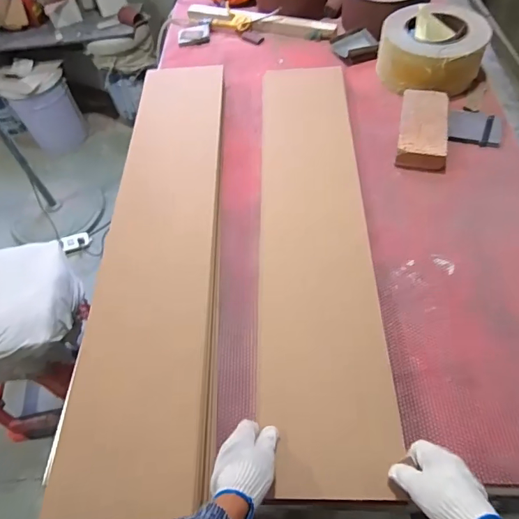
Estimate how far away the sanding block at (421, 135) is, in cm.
96.3
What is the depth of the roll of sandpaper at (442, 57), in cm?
104.8
